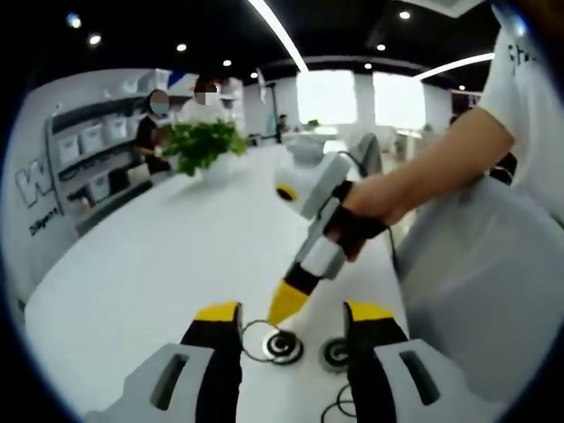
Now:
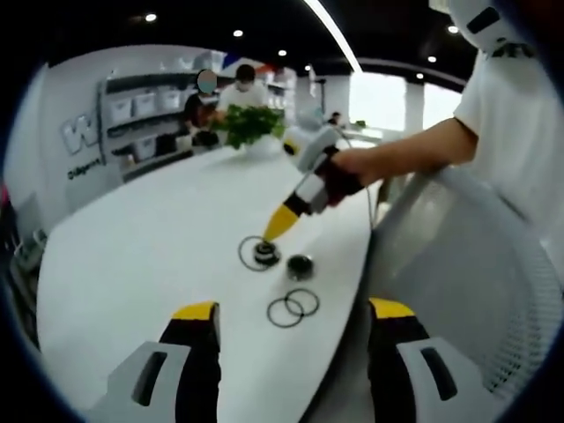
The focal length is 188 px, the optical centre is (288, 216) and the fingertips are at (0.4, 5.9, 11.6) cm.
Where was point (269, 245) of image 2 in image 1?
[286, 336]
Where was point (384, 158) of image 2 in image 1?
[410, 184]
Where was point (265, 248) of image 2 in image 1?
[283, 345]
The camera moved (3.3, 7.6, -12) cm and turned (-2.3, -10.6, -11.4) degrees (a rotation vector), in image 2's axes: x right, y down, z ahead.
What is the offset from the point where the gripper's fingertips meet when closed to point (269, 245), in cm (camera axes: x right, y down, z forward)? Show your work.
Match in image 1: (286, 336)
Lens distortion: too large to triangulate
Estimated depth ≈ 29.7 cm
Right of the camera = (x − centre x) × depth ÷ focal length = (269 − 288) × 29.7 ÷ 188 = -3.0 cm
Down from the camera = (y − centre y) × depth ÷ focal length = (245 − 216) × 29.7 ÷ 188 = 4.6 cm
From the fingertips = (right, down, depth) − fingertips = (-3.0, 4.6, 29.7) − (0.4, 5.9, 11.6) = (-3.4, -1.3, 18.1) cm
Would the fingertips close on that exact spot? no
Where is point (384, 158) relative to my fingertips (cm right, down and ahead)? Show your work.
Match in image 1: (410, 184)
Lens distortion: too large to triangulate
Estimated depth ≈ 24.4 cm
Right of the camera ≈ 14.3 cm
Down from the camera ≈ -8.7 cm
From the fingertips = (right, down, depth) − fingertips = (14.3, -8.7, 24.4) − (0.4, 5.9, 11.6) = (13.9, -14.6, 12.8) cm
Would the fingertips close on that exact spot? no
